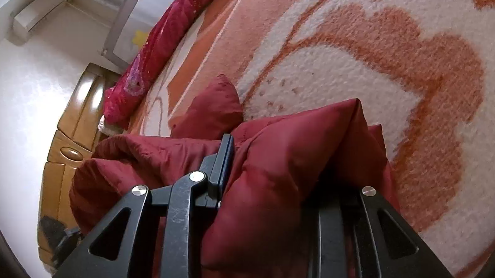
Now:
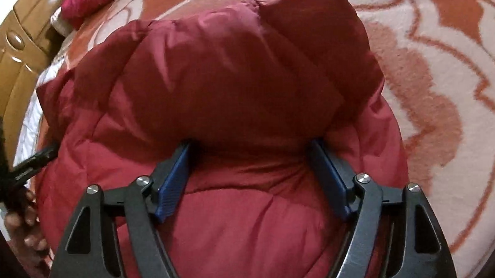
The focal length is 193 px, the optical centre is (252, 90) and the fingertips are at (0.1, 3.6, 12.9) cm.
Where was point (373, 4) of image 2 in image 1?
out of view
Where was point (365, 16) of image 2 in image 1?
[327, 9]
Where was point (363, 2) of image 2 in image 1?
out of view
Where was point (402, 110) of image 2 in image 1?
[393, 84]
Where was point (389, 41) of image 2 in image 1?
[356, 18]
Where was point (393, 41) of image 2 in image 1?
[361, 14]
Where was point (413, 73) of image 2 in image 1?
[392, 34]
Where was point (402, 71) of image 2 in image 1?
[380, 41]
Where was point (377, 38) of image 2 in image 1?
[343, 23]
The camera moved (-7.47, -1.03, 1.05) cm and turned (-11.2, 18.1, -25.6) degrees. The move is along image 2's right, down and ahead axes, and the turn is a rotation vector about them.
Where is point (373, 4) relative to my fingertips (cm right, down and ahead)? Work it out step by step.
In image 1: out of view, so can't triangulate
Depth ≈ 20.7 cm
Right of the camera ≈ 16.7 cm
Down from the camera ≈ -11.9 cm
Offset = (right, down, depth) - fingertips = (16.7, -11.9, 20.7) - (0.1, 3.6, 12.9) = (16.6, -15.5, 7.8) cm
If I closed now, would that point be between the fingertips? no
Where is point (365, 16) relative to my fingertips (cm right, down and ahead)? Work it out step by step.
In image 1: (327, 9)
Lens distortion: too large to triangulate
Depth ≈ 20.2 cm
Right of the camera ≈ 14.5 cm
Down from the camera ≈ -9.5 cm
Offset = (right, down, depth) - fingertips = (14.5, -9.5, 20.2) - (0.1, 3.6, 12.9) = (14.4, -13.1, 7.3) cm
If I closed now, would that point be between the fingertips? no
